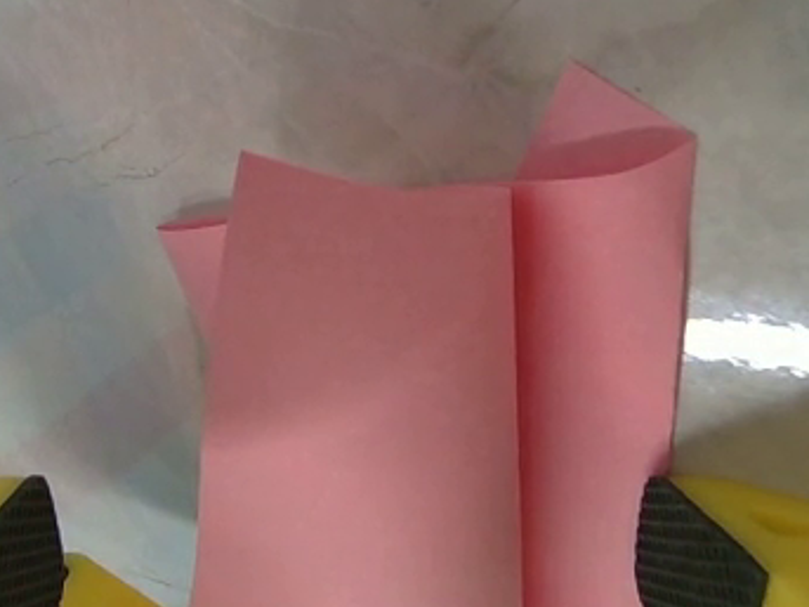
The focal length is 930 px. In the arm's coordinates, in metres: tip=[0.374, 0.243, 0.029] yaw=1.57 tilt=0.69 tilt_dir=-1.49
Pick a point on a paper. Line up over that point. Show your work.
Paper: pixel (590, 286)
Going straight down, the gripper lands at: (358, 513)
Error right in the picture: about 0.014 m
Error up in the picture: about 0.026 m
Picture right, in the arm's axes = (cos(yaw), sin(yaw)) = (cos(1.57), sin(1.57)) = (0.001, 1.000)
Picture up, in the arm's axes = (-sin(yaw), cos(yaw)) = (-1.000, 0.001)
Move = error right * picture right + error up * picture up = 0.014 * (0.001, 1.000) + 0.026 * (-1.000, 0.001) = (-0.026, 0.014) m
Goal = tip + move = (0.374, 0.243) + (-0.026, 0.014) = (0.348, 0.257) m
Distance to move = sqrt((-0.026)^2 + 0.014^2) = 0.030 m
Lined up before moving (within 0.02 m)? 0.030 >= 0.02, so no
